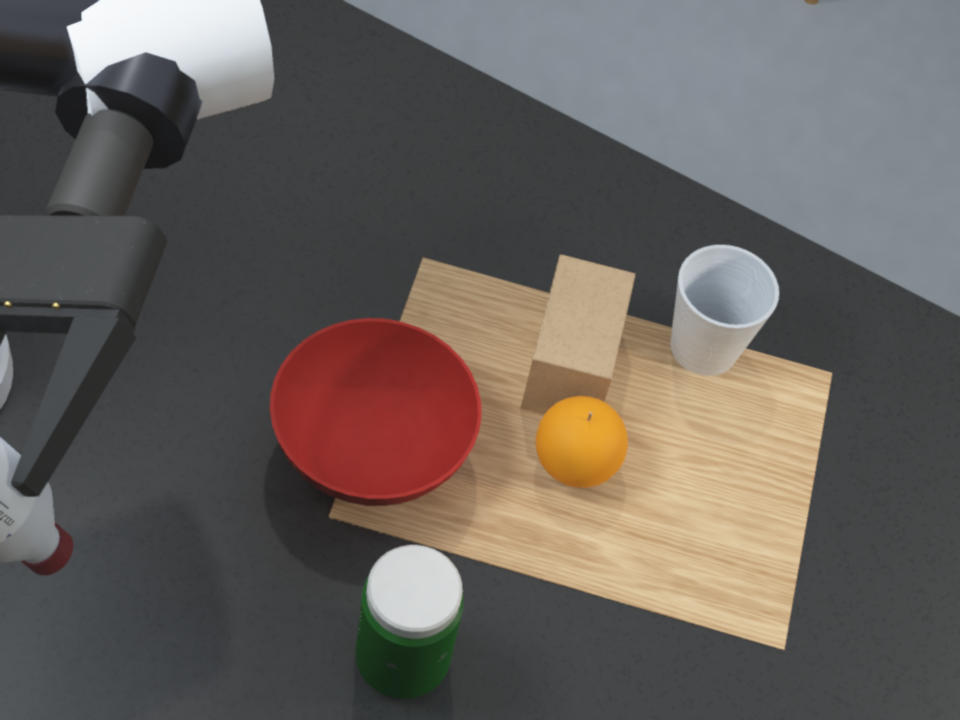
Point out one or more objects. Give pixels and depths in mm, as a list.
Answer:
- cup (721, 298): 1406 mm
- box (578, 334): 1318 mm

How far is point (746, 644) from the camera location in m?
1.270

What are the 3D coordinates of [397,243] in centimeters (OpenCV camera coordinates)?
(-7.2, -10.2, 144.4)

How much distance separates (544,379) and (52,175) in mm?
475

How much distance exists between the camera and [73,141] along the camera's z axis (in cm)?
146.6

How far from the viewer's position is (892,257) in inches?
101.86

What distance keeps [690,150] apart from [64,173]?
1.781 meters

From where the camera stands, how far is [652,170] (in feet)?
4.994

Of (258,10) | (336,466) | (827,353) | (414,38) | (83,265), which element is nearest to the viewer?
(83,265)

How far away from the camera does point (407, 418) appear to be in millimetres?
1340

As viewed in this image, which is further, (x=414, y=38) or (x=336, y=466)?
(x=414, y=38)

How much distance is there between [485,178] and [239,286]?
25.0cm

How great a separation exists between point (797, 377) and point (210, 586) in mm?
525

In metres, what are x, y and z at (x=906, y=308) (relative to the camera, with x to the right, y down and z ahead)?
(0.378, -0.046, 1.467)

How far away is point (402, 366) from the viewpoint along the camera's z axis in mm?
1342

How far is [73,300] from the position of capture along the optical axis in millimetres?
946

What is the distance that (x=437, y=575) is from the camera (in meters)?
1.139

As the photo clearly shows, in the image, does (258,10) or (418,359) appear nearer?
(258,10)
